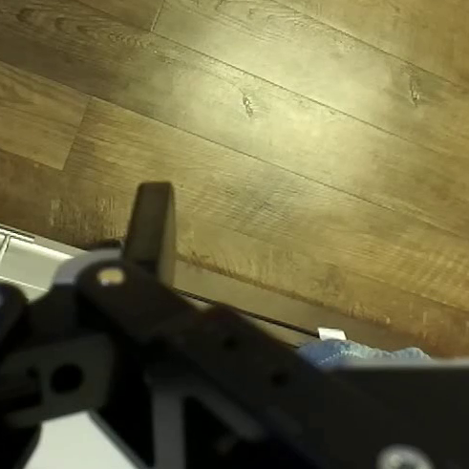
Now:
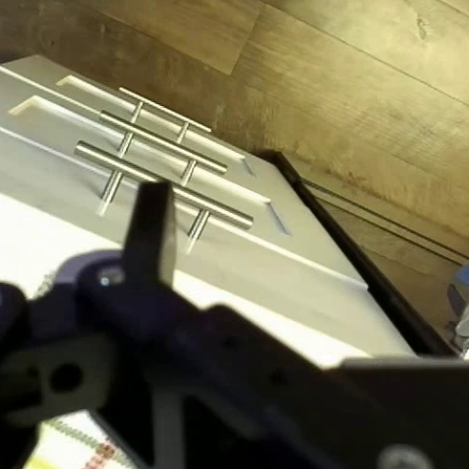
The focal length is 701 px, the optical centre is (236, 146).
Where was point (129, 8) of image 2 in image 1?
out of view
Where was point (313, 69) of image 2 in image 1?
[147, 155]
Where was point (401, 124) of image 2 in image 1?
[239, 199]
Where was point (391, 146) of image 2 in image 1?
[231, 221]
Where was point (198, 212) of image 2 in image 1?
out of view
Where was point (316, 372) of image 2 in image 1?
on the gripper
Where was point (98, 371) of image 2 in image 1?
on the gripper
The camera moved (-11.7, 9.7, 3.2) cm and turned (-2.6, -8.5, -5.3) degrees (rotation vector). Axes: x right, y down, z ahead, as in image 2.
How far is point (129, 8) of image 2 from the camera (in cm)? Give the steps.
Same point in image 1: out of view, so can't triangulate
Depth by eye ≈ 128.2 cm
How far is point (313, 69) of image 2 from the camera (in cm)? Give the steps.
Same point in image 1: (147, 155)
Lens distortion: small
Without the rotation = (147, 155) rotated by (2.6, 8.5, 5.3) degrees = (252, 120)
Parallax in x = 252 − 313 = -61 px
Pixels from centre = 252 − 236 = 16 px
Depth = (focal length × move right − pixels from centre × move ahead) / parallax = (701 × (-11.7) − 16 × 3.2) / (-61) = (-8201.7 − 51.2) / (-61) = -8252.9 / (-61) = 135.3 cm
